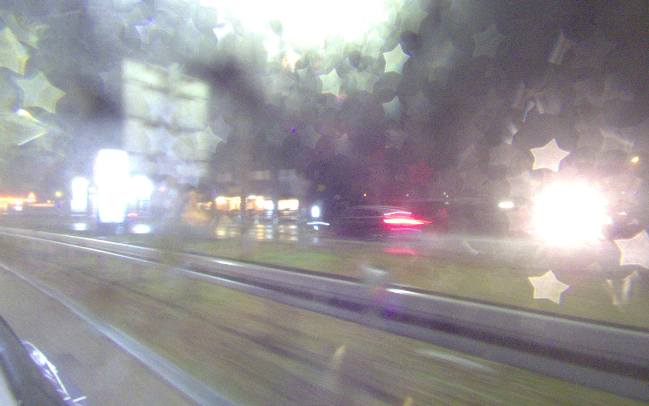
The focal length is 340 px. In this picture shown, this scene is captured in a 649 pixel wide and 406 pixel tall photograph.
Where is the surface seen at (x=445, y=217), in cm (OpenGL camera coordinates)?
(479, -56, -1283)

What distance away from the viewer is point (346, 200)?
44.3m

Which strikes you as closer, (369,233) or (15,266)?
(15,266)

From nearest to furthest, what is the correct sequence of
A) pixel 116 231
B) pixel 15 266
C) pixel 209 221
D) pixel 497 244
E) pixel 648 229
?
pixel 15 266
pixel 497 244
pixel 116 231
pixel 648 229
pixel 209 221

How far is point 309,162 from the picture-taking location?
3675 cm

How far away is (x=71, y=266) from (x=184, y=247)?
341 centimetres

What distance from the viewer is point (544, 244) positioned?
12069mm

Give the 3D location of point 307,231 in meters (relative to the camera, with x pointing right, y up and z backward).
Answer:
(-0.64, -1.53, -17.64)

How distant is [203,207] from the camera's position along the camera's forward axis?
30588 mm

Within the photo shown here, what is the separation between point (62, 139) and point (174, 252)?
110ft

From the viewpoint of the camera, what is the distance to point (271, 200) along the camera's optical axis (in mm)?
38485

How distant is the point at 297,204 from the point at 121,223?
22.0m

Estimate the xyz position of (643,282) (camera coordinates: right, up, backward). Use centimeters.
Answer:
(526, -127, -548)

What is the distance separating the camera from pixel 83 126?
34.8 meters

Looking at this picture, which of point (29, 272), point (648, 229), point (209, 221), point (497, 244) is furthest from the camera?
point (209, 221)

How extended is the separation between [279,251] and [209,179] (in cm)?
3565

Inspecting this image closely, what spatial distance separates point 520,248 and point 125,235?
15.6 meters

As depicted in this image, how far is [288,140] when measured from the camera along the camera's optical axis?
2.36 meters

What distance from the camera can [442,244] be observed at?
1206cm

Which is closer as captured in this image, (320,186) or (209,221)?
(209,221)

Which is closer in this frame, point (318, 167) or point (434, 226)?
point (434, 226)

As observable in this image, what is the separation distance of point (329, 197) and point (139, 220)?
21.6m

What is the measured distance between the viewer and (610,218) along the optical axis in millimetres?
71758
